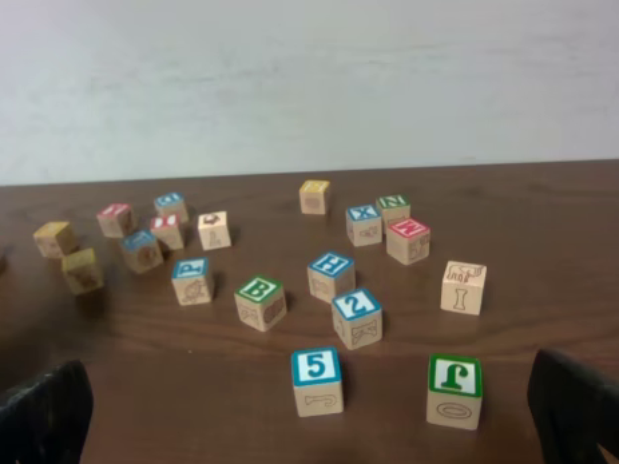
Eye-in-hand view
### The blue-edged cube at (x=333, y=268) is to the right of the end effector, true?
Yes.

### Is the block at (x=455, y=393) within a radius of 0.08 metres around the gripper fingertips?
No.

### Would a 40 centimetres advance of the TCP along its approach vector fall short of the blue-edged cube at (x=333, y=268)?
No.

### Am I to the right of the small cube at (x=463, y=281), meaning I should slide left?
No.

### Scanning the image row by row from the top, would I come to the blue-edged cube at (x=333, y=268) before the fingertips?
Yes.

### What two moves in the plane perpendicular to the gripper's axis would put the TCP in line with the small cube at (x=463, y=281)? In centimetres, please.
In gripper coordinates, pointing the fingers straight at the small cube at (x=463, y=281) calls for a shift of 12.3 centimetres to the right and 9.7 centimetres down.

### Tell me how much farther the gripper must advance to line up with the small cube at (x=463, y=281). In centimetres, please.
The along-axis distance from the fingertips to the small cube at (x=463, y=281) works out to 21.7 centimetres.

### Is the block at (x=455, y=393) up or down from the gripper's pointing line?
For pointing at the block at (x=455, y=393), the required vertical shift in the tool frame is down.

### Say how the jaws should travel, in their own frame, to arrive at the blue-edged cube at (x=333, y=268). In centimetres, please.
Measured from the fingertips in the end effector's frame, the blue-edged cube at (x=333, y=268) lies 2.6 centimetres to the right, 10.2 centimetres down and 24.7 centimetres forward.

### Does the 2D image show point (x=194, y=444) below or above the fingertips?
In the 2D image, point (x=194, y=444) is below the fingertips.

